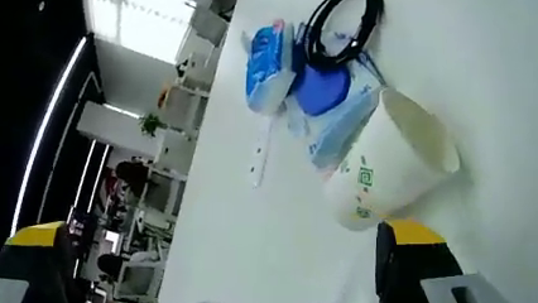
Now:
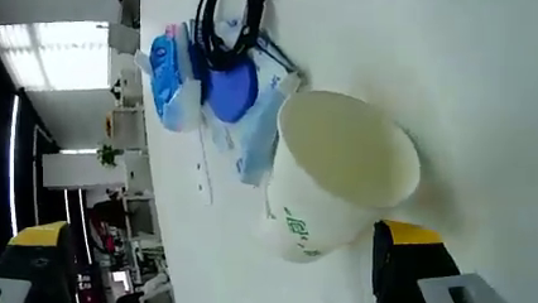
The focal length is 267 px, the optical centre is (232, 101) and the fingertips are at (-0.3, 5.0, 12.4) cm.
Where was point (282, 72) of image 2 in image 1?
[374, 84]
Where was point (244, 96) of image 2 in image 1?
[334, 96]
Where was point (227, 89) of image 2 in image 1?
[319, 87]
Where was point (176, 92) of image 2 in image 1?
[271, 76]
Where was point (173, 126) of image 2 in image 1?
[255, 105]
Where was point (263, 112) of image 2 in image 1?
[348, 112]
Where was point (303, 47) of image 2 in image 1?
[397, 70]
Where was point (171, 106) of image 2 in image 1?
[262, 86]
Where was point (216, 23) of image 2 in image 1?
[323, 32]
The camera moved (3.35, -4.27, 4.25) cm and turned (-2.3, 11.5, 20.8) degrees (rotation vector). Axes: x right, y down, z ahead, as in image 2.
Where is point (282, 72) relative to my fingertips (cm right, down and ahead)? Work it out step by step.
Match in image 1: (374, 84)
Lens distortion: too large to triangulate
Estimated depth: about 20.3 cm
Right of the camera = (x - centre x) * depth / focal length = (282 - 232) * 20.3 / 267 = 3.8 cm
Down from the camera = (y - centre y) * depth / focal length = (72 - 101) * 20.3 / 267 = -2.2 cm
From the fingertips = (right, down, depth) - fingertips = (3.8, -2.2, 20.3) - (-0.3, 5.0, 12.4) = (4.1, -7.2, 7.9) cm
Between the fingers? no
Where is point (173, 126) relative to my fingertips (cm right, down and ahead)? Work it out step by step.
Match in image 1: (255, 105)
Lens distortion: small
Corrected for the turn = (255, 105) rotated by (2.3, -11.5, -20.8) degrees = (200, 96)
Parallax in y = 96 - 126 = -30 px
Pixels from centre = 96 - 101 = -5 px
Depth = (focal length * move down - pixels from centre * move ahead) / parallax = (267 * (-4.27) - (-5) * 4.25) / (-30) = (-1140.09 - (-21.25)) / (-30) = -1118.84 / (-30) = 37.3 cm
Right of the camera: about -8.4 cm
Down from the camera: about 3.6 cm
From the fingertips = (right, down, depth) - fingertips = (-8.4, 3.6, 37.3) - (-0.3, 5.0, 12.4) = (-8.1, -1.4, 24.9) cm
Between the fingers? no
